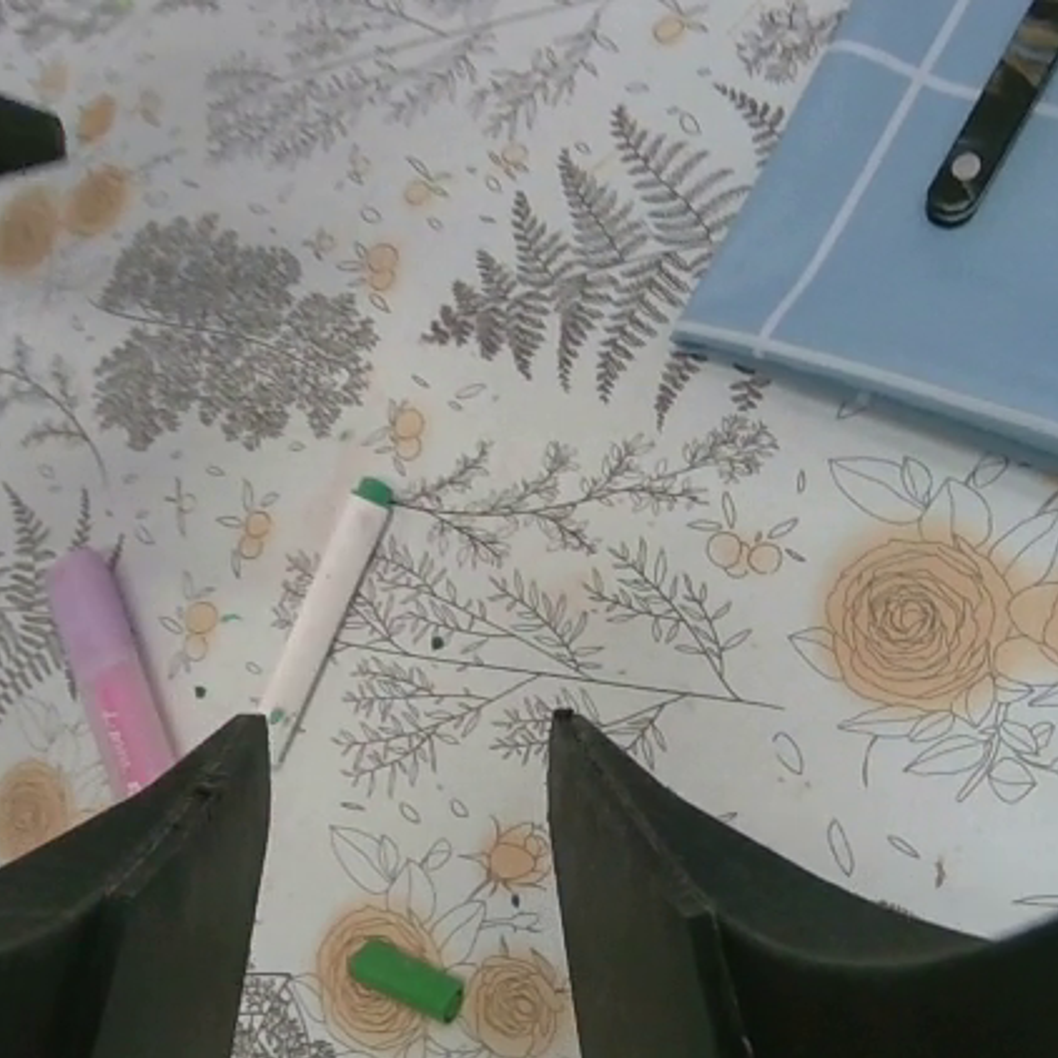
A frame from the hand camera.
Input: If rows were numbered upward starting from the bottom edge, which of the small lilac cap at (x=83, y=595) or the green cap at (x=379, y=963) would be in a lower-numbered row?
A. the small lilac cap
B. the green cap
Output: B
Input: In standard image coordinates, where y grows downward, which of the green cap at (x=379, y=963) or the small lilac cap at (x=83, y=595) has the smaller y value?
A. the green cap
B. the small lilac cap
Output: B
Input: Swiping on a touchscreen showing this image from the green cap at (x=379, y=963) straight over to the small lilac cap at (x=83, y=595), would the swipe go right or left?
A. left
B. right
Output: A
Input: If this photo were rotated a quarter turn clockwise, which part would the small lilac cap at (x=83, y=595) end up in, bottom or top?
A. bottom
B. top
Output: B
